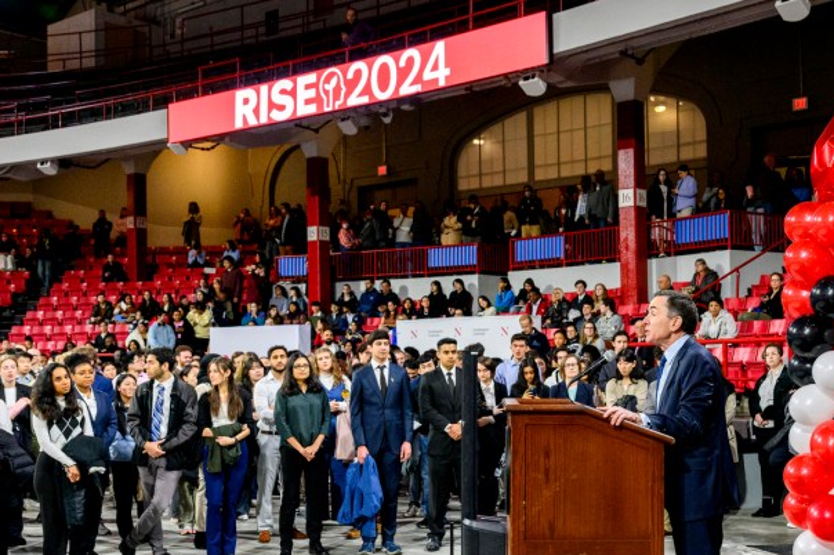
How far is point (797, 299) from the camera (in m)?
5.61
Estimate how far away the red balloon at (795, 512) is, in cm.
529.3
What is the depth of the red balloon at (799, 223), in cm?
543.0
